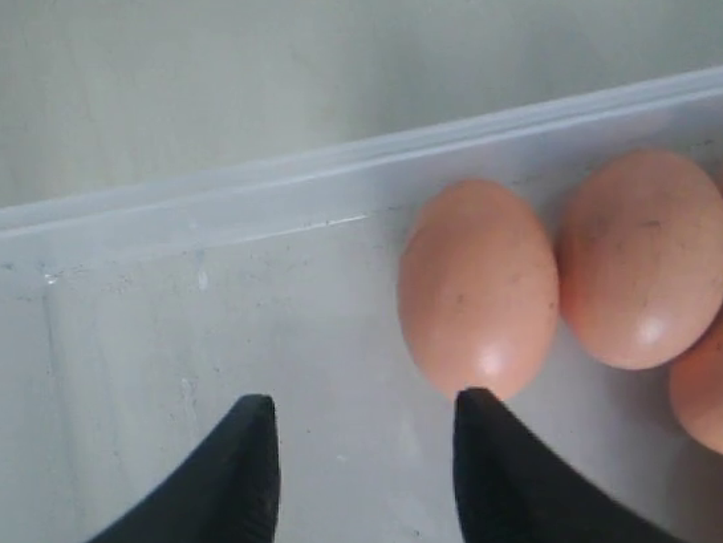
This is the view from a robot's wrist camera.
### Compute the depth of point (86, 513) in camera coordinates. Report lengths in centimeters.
19.3 centimeters

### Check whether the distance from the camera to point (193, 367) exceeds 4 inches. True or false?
true

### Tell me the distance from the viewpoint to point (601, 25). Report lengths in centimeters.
20.8 centimeters

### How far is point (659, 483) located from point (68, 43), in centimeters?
22.5 centimeters

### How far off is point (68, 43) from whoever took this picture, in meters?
0.206 meters

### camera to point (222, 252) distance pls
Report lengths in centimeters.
20.1 centimeters

